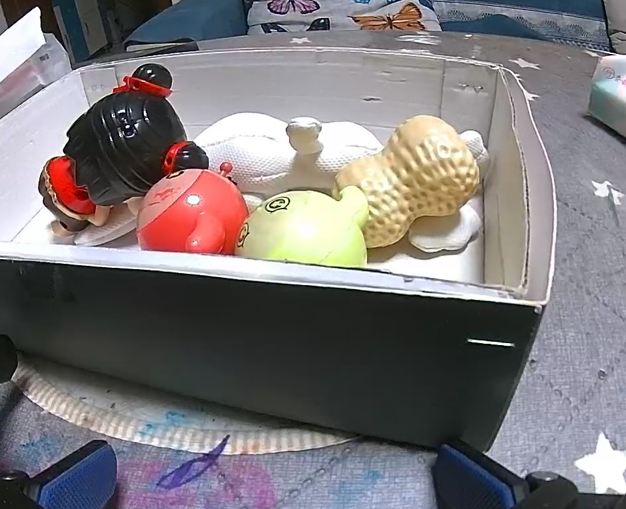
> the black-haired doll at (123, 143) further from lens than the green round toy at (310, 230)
Yes.
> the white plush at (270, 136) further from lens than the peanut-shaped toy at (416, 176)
Yes.
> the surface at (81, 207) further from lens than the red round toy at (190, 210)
Yes.
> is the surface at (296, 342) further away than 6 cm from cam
Yes.
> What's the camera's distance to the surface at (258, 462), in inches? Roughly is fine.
6 in.
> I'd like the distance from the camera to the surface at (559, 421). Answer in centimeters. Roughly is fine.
16 cm.
